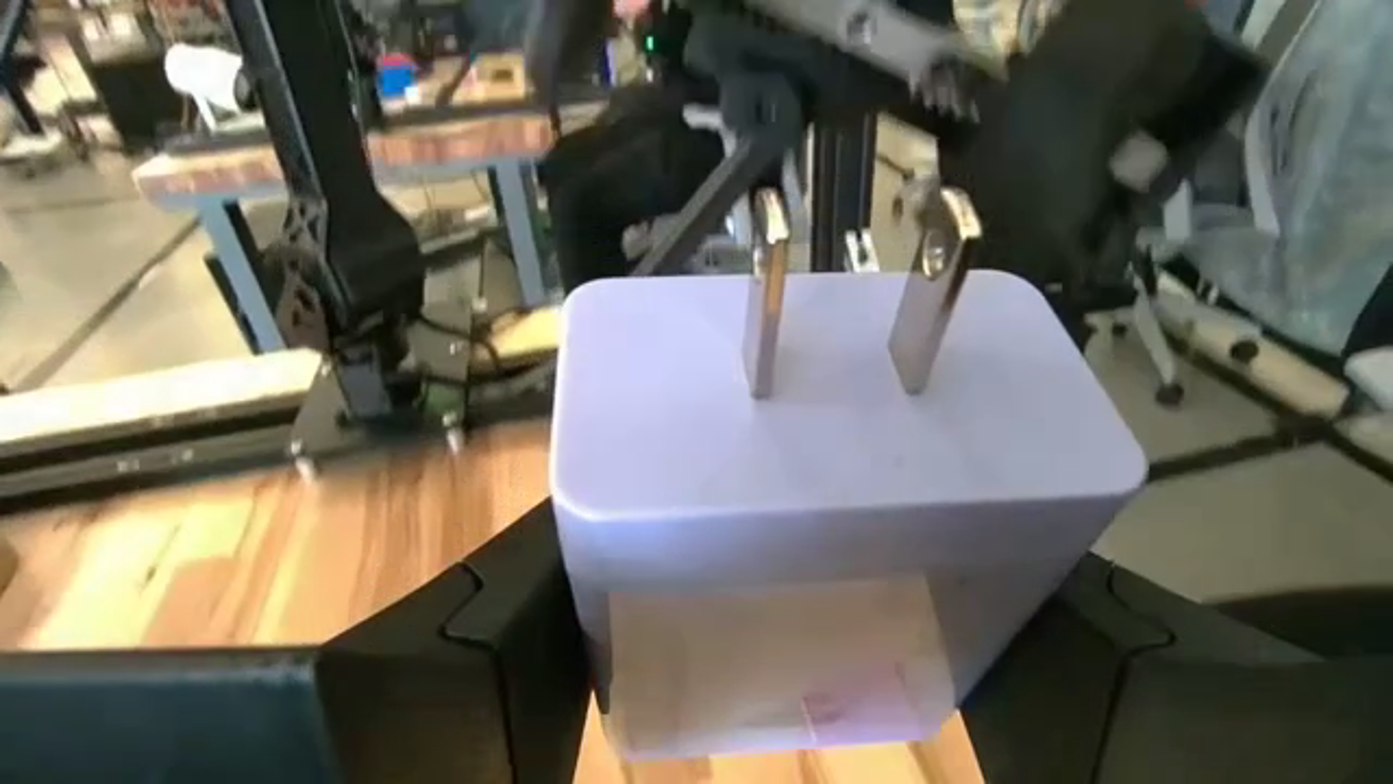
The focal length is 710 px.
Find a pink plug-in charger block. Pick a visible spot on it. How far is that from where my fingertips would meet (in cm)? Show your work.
Where the fingertips would meet: pixel (766, 522), depth ≈ 11.0 cm
Pink plug-in charger block: pixel (823, 534), depth ≈ 5.4 cm
Ahead = object depth − fingertip depth = 5.4 − 11.0 = -5.6 cm
Right of the fingertips ≈ -0.1 cm
Down from the fingertips ≈ -0.9 cm
Total distance = √(ahead² + right² + down²) = √((-5.6)² + (-0.1)² + (-0.9)²) = 5.7 cm
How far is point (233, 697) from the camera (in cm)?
3.4
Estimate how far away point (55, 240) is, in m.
3.467
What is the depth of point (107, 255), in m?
3.255
